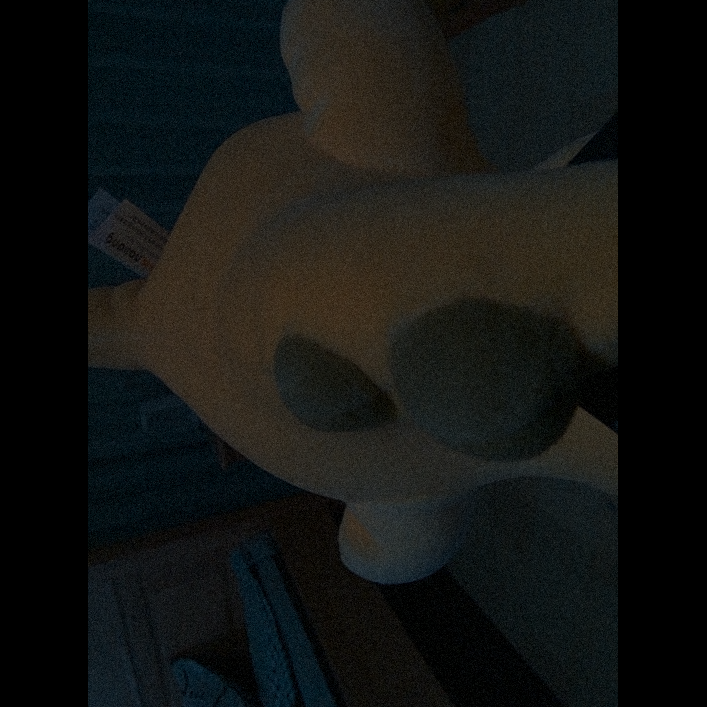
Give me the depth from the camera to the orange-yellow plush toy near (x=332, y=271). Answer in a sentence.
That's 2.8 in.
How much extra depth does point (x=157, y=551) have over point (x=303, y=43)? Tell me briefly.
38.5 in more distance.
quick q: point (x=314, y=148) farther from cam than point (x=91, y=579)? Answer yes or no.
No.
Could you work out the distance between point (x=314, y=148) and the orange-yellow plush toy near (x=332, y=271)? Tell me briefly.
Estimated: 2.6 in.
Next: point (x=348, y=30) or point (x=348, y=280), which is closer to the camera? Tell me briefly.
Closer: point (x=348, y=280)
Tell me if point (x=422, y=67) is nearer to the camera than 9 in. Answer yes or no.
Yes.
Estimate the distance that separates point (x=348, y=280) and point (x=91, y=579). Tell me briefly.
Around 49.4 in.
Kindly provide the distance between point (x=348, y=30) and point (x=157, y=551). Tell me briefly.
Just about 47.2 in.
